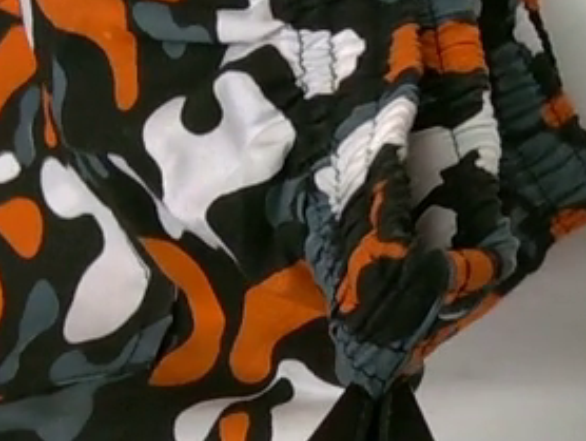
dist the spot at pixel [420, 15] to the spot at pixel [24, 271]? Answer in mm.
Roughly 153 mm.
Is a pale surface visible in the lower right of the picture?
Yes, it is visible.
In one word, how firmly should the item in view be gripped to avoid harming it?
Gently
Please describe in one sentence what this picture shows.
A patterned fabric garment in black, orange, white and grey-blue, with a gathered elastic section, lies on a pale surface above two dark gripper tips.
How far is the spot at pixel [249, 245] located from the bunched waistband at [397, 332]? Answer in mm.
Roughly 61 mm.
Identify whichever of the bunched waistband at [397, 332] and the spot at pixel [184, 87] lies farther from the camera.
The spot at pixel [184, 87].
